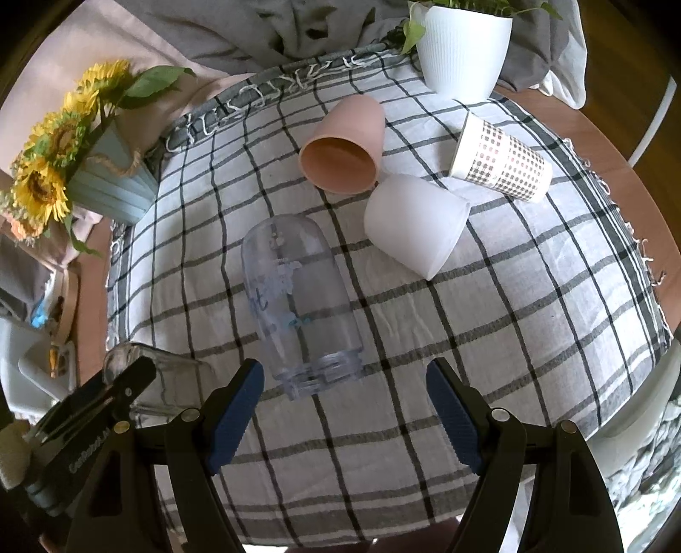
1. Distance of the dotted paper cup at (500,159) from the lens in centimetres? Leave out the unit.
17.3
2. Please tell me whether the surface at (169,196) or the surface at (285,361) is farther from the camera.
surface at (169,196)
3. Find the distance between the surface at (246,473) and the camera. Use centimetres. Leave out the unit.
18.0
